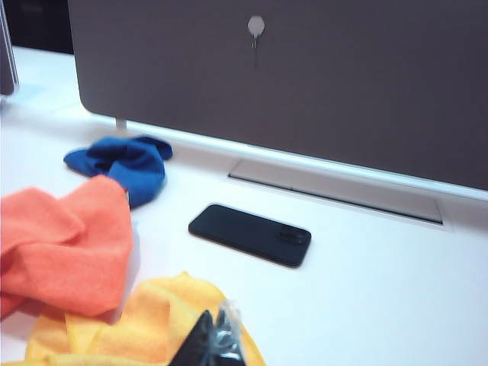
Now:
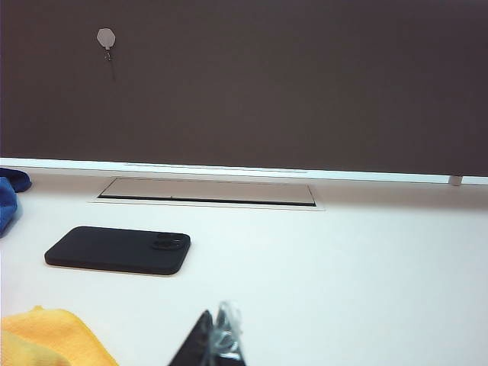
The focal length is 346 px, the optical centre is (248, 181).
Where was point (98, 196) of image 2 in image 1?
[227, 175]
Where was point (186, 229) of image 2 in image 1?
[306, 224]
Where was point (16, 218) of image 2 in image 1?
[163, 185]
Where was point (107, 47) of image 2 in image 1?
[255, 35]
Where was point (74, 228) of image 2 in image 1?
[210, 205]
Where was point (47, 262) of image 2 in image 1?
[189, 232]
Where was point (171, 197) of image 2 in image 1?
[291, 187]
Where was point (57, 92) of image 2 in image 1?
[204, 74]
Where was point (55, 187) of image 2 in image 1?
[191, 160]
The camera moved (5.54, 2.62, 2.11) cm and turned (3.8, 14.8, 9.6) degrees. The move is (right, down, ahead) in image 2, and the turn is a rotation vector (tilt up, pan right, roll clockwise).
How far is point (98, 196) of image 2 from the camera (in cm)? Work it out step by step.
Match in image 1: (227, 175)
Lens distortion: small
Without the rotation = (227, 175) rotated by (-3.8, -14.8, -9.6) degrees = (135, 210)
Disparity in x = 135 - 98 = 37 px
Pixels from centre = 135 - 248 = -113 px
Depth = (focal length * move right - pixels from centre * move ahead) / disparity = (346 * 5.54 - (-113) * 2.11) / 37 = (1916.84 - (-238.43)) / 37 = 2155.27 / 37 = 58.3 cm
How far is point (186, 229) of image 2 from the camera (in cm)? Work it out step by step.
Match in image 1: (306, 224)
Lens distortion: small
Without the rotation = (306, 224) rotated by (-3.8, -14.8, -9.6) degrees = (225, 244)
Disparity in x = 225 - 186 = 39 px
Pixels from centre = 225 - 248 = -23 px
Depth = (focal length * move right - pixels from centre * move ahead) / disparity = (346 * 5.54 - (-23) * 2.11) / 39 = (1916.84 - (-48.53)) / 39 = 1965.37 / 39 = 50.4 cm
